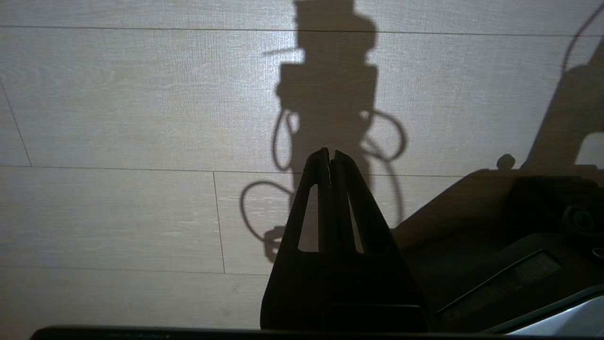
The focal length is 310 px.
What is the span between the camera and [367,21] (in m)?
0.370

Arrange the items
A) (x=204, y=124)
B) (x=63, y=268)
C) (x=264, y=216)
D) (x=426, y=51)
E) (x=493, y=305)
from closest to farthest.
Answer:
1. (x=493, y=305)
2. (x=426, y=51)
3. (x=204, y=124)
4. (x=264, y=216)
5. (x=63, y=268)

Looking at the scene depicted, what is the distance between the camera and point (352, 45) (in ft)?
1.248

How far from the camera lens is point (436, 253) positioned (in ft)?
1.475

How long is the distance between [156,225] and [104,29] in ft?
0.933

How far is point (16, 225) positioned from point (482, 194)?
74.2 centimetres

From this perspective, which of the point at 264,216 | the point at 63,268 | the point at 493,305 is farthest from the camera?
the point at 63,268

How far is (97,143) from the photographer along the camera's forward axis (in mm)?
441

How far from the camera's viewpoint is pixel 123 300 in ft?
1.826

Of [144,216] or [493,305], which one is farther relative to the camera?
[144,216]

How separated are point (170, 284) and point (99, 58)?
1.231 feet

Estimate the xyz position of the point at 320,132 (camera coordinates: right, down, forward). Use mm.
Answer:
(25, -55, 424)

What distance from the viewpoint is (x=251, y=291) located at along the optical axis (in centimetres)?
53.7

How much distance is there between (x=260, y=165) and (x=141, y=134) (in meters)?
0.173

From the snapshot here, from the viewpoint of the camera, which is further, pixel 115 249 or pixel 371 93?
pixel 115 249

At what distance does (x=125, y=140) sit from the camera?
437mm

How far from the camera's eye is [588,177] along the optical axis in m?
0.438

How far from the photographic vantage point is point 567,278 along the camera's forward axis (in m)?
0.243

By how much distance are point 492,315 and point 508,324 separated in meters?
0.014

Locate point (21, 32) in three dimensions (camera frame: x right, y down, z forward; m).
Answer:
(-0.352, -0.176, 0.387)

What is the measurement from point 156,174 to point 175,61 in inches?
6.51

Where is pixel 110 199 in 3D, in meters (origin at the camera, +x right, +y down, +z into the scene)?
(-0.297, 0.042, 0.475)

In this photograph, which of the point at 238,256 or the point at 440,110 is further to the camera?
the point at 238,256
